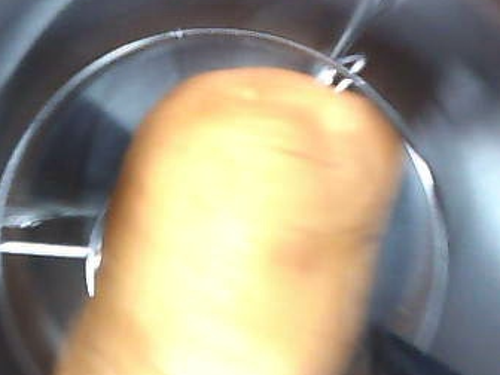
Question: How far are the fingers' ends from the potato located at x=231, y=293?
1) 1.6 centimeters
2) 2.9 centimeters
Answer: 1

